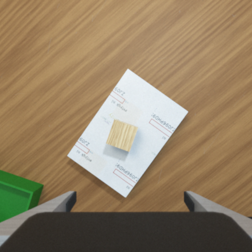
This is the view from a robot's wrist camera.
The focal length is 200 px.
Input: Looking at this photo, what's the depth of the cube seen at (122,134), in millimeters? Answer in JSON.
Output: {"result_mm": 309}
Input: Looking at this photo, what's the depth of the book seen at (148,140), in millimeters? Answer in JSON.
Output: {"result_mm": 345}
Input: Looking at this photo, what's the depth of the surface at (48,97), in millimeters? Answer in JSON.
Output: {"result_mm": 389}
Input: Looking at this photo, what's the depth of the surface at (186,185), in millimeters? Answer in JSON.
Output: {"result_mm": 378}
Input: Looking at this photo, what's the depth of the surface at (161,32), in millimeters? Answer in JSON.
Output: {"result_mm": 370}
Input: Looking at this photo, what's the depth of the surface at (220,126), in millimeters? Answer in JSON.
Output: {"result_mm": 370}
